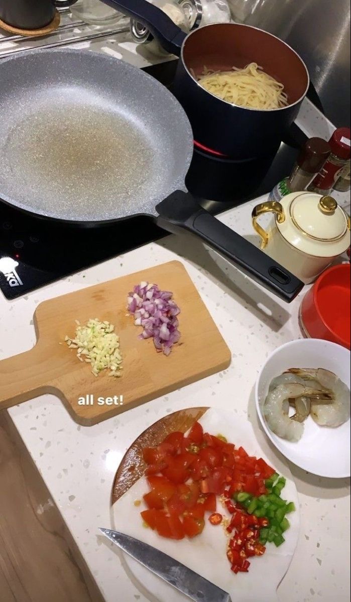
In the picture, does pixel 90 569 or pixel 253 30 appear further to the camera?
pixel 253 30

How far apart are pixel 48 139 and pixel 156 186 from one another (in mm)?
189

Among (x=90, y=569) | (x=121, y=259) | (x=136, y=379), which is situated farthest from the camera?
(x=121, y=259)

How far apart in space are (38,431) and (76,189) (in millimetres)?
352

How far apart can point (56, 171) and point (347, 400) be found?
0.54m

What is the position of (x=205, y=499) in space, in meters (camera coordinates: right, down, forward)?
(0.04, 0.24, 0.57)

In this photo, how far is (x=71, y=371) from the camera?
586 mm

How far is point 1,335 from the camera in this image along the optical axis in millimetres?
613

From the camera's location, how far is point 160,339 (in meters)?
0.64

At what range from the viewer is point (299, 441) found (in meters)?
0.63

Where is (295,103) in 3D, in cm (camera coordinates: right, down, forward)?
(19, -31, 74)

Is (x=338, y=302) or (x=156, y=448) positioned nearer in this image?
(x=156, y=448)

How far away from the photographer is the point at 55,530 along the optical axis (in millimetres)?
800

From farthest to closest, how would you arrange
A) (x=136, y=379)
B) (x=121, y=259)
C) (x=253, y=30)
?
(x=253, y=30), (x=121, y=259), (x=136, y=379)

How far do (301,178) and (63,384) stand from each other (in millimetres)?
514

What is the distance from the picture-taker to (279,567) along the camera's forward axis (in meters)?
0.54

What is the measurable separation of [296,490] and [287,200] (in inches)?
16.0

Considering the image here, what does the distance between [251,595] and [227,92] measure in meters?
0.77

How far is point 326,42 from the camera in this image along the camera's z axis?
91 cm

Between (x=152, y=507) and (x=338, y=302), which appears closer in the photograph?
(x=152, y=507)

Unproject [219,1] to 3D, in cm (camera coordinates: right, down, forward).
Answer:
(9, -62, 98)

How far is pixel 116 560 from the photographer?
20.5 inches

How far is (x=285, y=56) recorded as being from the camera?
858 mm
